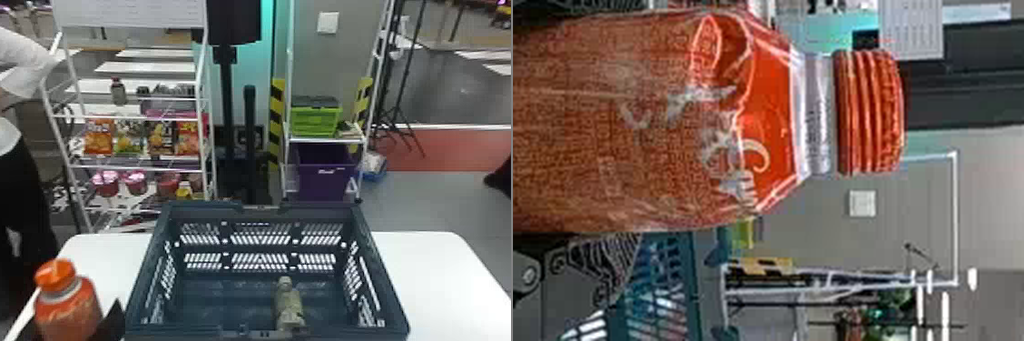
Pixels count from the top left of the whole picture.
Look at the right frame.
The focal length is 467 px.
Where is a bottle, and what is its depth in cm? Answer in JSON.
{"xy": [606, 123], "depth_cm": 12.3}
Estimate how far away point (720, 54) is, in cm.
12.6
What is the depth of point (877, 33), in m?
1.590
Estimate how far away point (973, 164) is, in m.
2.182
